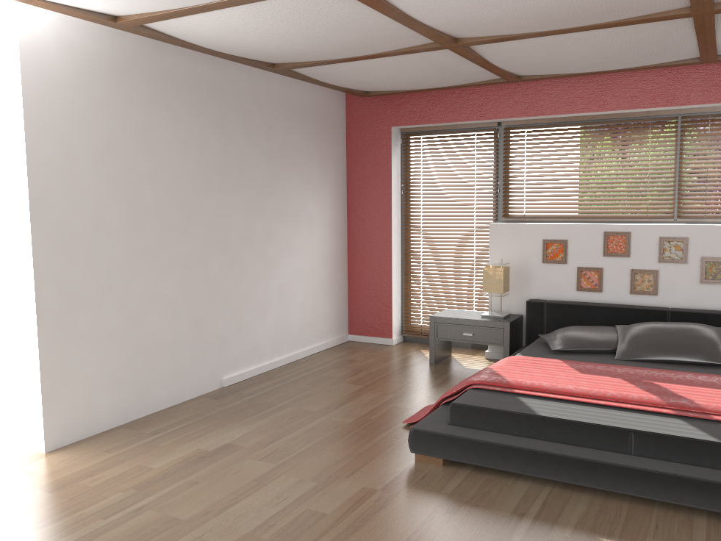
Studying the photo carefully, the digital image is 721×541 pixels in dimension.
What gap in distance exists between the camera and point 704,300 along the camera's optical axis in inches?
194

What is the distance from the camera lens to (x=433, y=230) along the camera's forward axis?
6.25 m

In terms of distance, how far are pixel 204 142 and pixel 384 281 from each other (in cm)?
238

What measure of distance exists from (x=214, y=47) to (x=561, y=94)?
2.90 metres

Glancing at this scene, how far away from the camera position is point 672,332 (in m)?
4.40

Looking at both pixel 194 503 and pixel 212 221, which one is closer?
pixel 194 503

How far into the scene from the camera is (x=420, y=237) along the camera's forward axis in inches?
249

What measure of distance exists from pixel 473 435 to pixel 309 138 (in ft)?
11.1

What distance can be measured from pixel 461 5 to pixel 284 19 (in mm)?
918

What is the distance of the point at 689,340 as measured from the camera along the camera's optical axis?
4.31 metres

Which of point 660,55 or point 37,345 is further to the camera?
point 660,55

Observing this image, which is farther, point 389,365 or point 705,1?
point 389,365

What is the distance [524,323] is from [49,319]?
3722mm

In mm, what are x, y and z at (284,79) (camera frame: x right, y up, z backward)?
(-643, 1611, -5495)

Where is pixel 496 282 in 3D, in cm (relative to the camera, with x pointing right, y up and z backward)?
(113, -10, -540)

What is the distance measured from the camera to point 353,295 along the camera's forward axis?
21.5 ft

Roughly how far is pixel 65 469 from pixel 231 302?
1.85 meters

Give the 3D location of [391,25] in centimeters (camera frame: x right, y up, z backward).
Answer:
(17, 135, -360)

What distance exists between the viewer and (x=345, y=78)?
16.5 feet

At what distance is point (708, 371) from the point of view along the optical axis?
4.11 metres

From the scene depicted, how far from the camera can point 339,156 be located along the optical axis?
6324 mm

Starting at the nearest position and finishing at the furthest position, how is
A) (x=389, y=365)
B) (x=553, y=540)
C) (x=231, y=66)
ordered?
1. (x=553, y=540)
2. (x=231, y=66)
3. (x=389, y=365)

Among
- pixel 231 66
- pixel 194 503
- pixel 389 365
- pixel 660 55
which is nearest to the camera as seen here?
pixel 194 503
